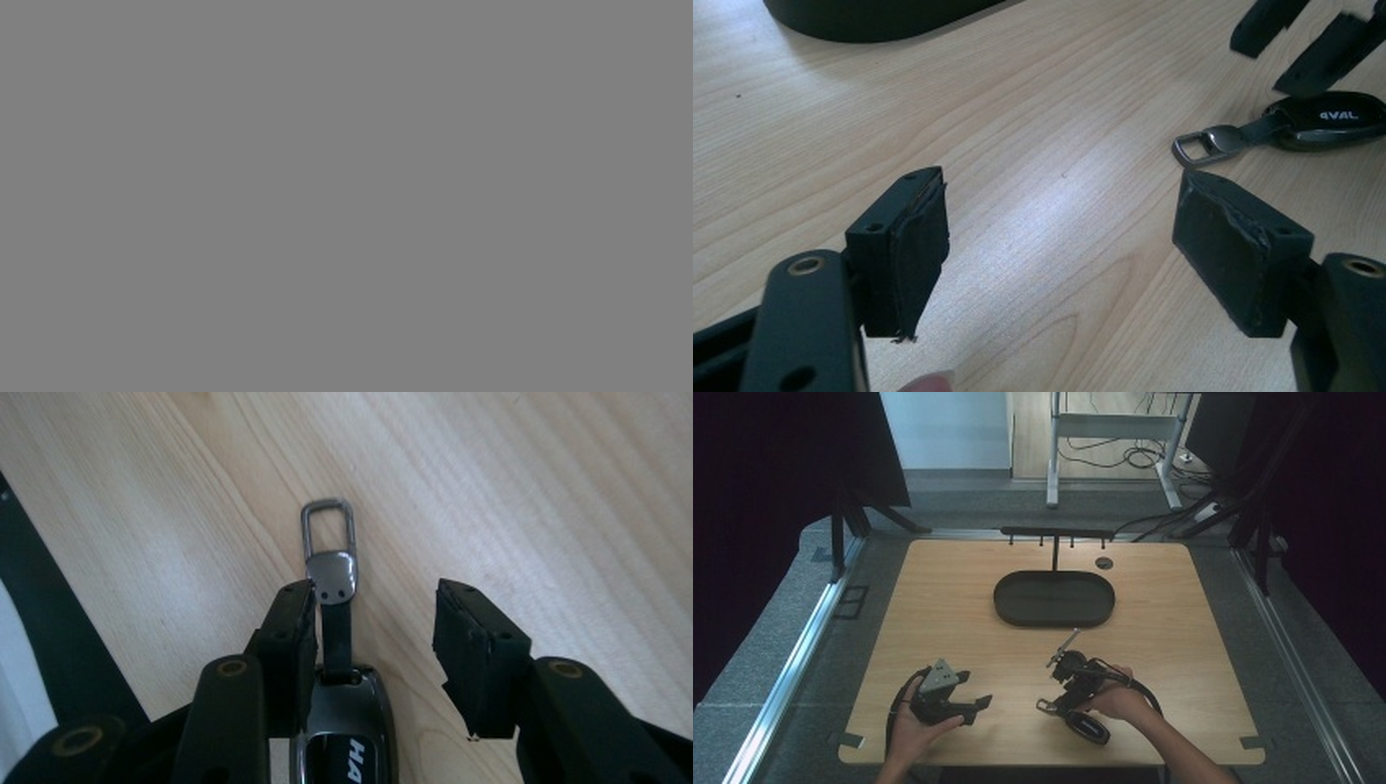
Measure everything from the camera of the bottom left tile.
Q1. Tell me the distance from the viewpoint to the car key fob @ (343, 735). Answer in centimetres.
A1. 12.9 cm

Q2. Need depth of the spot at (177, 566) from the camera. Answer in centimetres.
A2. 15.5 cm

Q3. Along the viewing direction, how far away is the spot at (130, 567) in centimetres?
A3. 15.7 cm

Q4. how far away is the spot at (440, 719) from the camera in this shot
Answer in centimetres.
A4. 14.5 cm

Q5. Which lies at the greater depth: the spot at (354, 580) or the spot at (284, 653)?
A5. The spot at (354, 580)

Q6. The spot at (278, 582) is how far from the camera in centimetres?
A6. 15.1 cm

